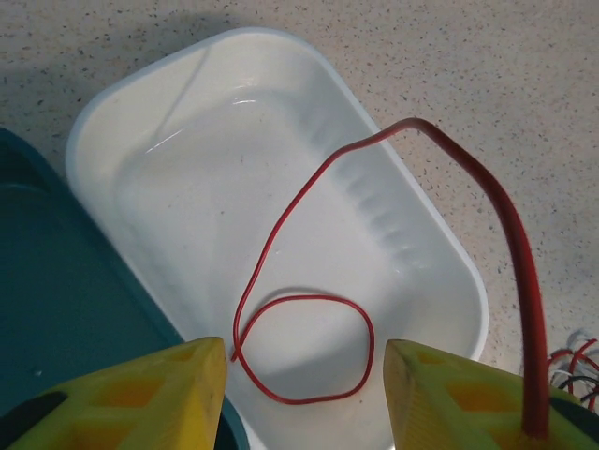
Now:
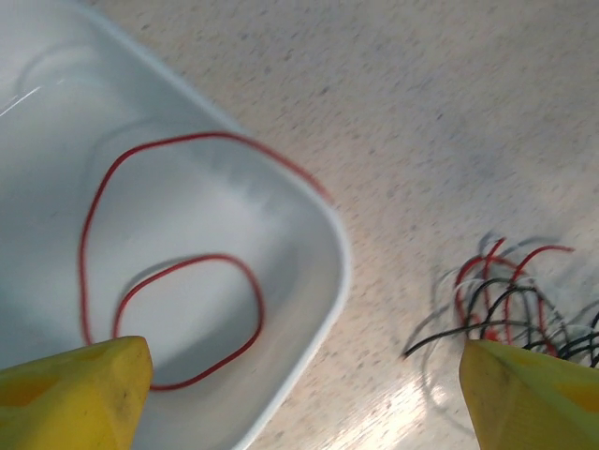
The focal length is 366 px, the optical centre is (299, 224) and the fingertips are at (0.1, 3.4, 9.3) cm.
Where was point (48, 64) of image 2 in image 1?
[254, 86]
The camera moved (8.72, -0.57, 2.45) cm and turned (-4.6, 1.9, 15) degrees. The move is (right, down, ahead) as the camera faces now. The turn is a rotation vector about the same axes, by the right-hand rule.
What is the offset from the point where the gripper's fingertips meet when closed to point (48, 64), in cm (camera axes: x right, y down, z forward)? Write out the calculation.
Same point in image 1: (254, 86)
Lens distortion: small
Without the rotation = (254, 86) rotated by (4.6, -1.9, -15) degrees = (201, 70)
Shift in x = 201 - 48 = 153 px
Pixels from centre = 201 - 299 = -98 px
Depth = (focal length * move right - pixels from centre * move ahead) / shift = (366 * 8.72 - (-98) * 2.45) / 153 = (3191.52 - (-240.1)) / 153 = 3431.62 / 153 = 22.4 cm
Right of the camera ~ -15.6 cm
Down from the camera ~ -9.9 cm
Offset = (right, down, depth) - fingertips = (-15.6, -9.9, 22.4) - (0.1, 3.4, 9.3) = (-15.7, -13.3, 13.1) cm
Is that point where the fingertips would close? no
